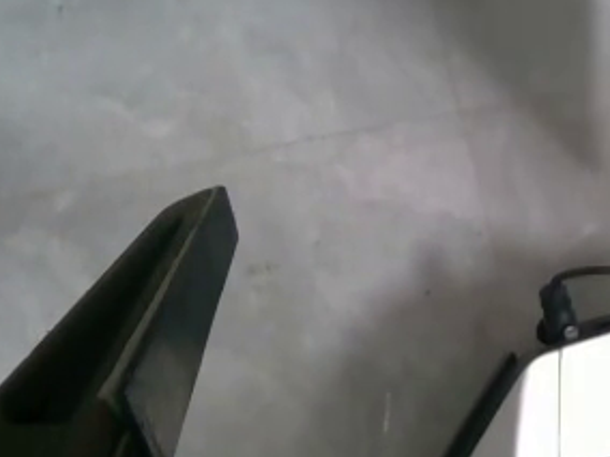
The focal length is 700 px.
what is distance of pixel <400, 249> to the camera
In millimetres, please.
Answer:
743
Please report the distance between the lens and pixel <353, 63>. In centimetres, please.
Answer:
78.5
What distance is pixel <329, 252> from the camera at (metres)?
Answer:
0.749
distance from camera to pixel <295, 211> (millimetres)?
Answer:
760
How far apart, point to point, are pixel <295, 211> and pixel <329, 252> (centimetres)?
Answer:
5.7
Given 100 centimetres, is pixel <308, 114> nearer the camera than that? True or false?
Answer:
True
